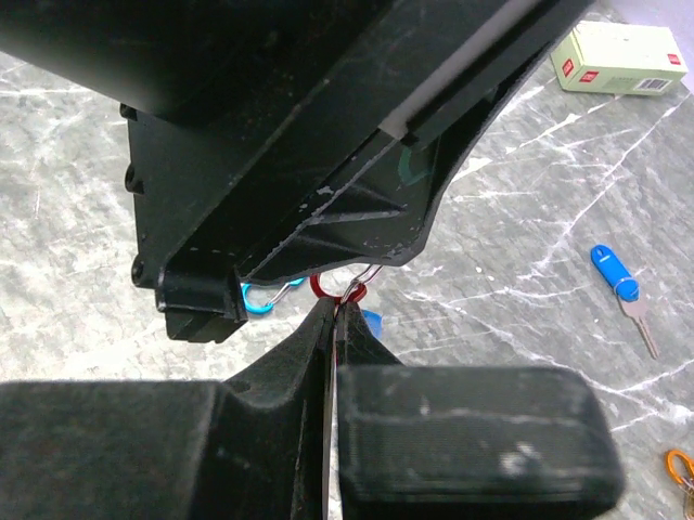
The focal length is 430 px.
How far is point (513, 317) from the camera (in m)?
0.299
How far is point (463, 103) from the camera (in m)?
0.058
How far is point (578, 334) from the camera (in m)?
0.306
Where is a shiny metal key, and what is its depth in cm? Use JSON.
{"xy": [634, 309], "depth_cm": 32.3}
